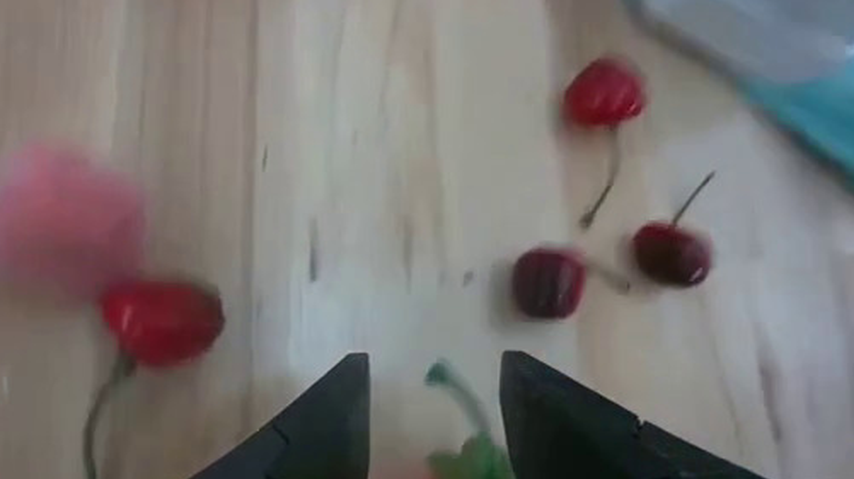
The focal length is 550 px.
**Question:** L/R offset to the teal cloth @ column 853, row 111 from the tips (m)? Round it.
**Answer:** right by 0.17 m

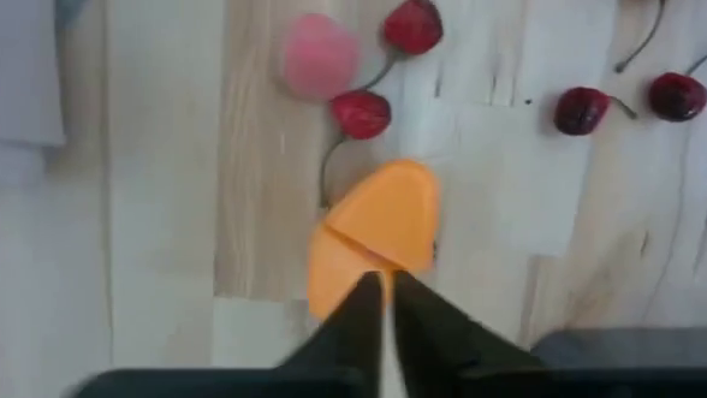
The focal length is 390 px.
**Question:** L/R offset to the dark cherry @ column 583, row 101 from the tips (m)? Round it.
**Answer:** right by 0.09 m

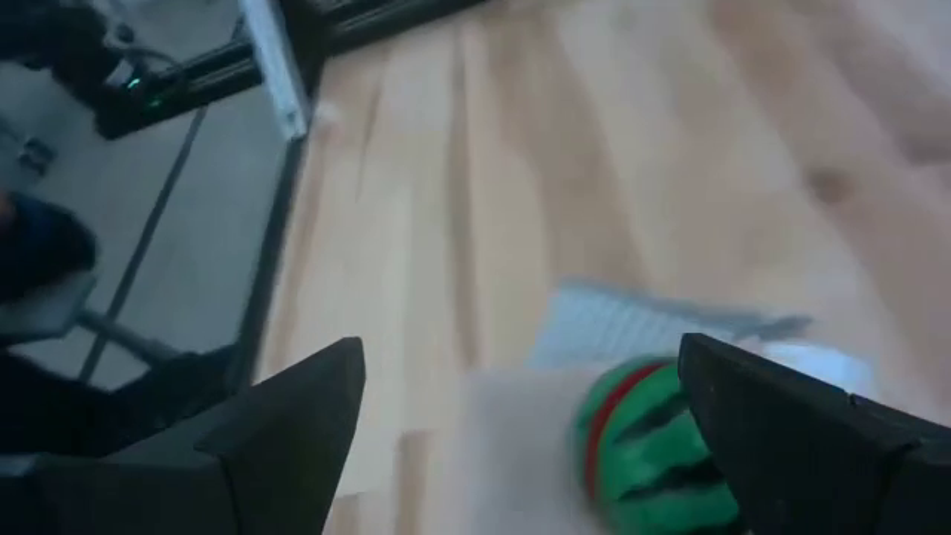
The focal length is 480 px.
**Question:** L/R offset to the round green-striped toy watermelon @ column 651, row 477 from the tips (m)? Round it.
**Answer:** right by 0.04 m

